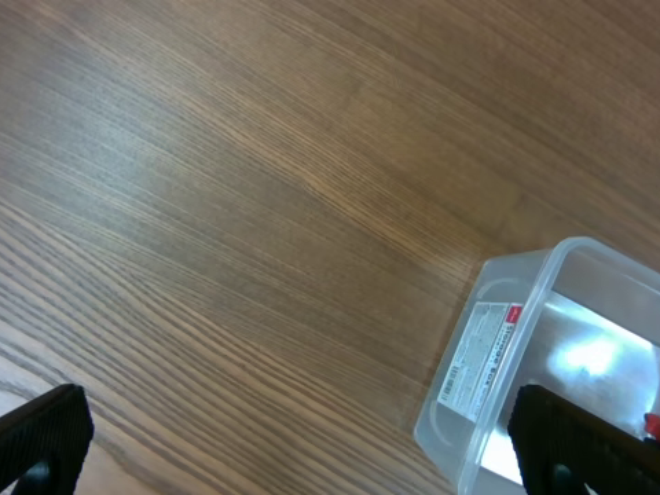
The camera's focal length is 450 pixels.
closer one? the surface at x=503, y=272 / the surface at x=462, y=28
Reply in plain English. The surface at x=503, y=272 is closer to the camera.
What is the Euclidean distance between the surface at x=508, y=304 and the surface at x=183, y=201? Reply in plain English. Straight line: 0.236 m.
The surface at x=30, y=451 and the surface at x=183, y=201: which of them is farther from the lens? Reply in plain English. The surface at x=183, y=201 is more distant.
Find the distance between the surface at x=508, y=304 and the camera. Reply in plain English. Its depth is about 0.299 m.
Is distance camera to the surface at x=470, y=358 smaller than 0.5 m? Yes
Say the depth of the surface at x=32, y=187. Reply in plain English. About 0.300 m from the camera.
